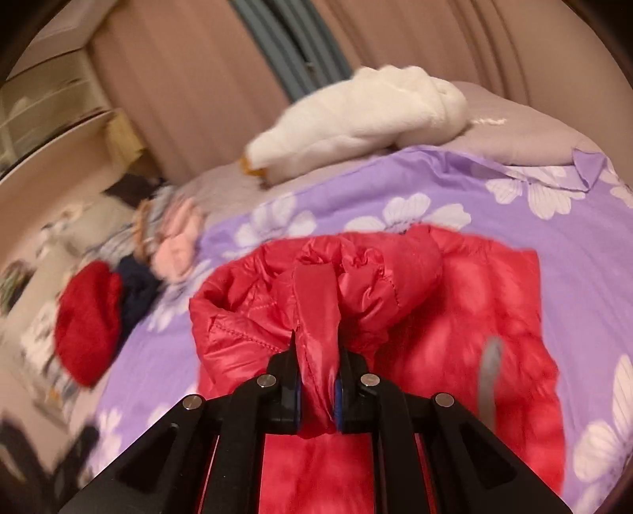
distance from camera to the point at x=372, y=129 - 0.46 m.
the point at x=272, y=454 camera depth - 0.17 m.
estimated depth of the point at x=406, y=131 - 0.43 m.
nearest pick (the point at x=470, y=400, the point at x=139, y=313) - The point at x=470, y=400.
